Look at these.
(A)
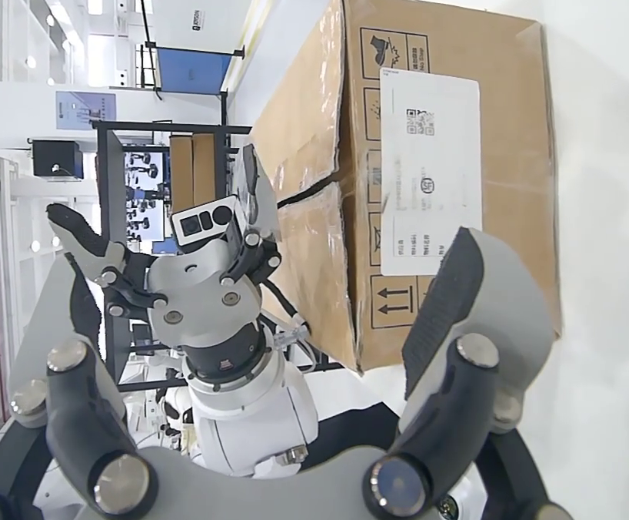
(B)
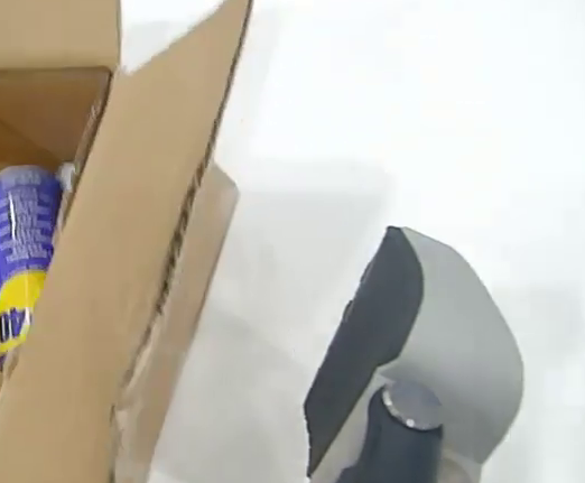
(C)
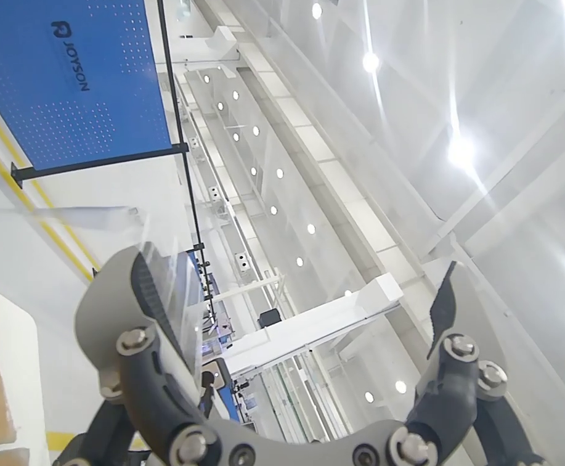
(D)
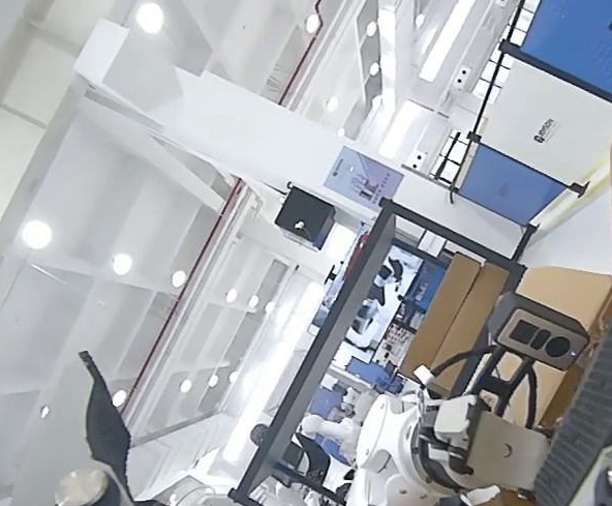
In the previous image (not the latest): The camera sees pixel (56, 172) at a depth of 215 cm.
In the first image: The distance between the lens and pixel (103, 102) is 327 cm.
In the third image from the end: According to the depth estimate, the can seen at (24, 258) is 37 cm from the camera.
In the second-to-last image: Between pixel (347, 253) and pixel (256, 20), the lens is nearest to pixel (347, 253).
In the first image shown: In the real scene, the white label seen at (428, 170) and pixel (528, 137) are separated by 9 cm, point to point.
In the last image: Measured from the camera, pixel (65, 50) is 437 cm away.
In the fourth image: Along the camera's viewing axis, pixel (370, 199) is 404 cm out.
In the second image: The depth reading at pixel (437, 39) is 39 cm.
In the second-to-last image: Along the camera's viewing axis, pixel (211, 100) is 1231 cm out.
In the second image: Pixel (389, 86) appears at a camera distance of 39 cm.
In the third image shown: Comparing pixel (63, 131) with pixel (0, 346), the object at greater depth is pixel (63, 131).
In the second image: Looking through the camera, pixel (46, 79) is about 28 cm away.
